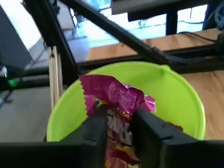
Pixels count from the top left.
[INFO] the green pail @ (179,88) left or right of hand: Right
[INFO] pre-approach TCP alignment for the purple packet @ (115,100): Left by 0.5 centimeters; up by 1.3 centimeters
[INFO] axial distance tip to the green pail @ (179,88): 5.6 centimeters
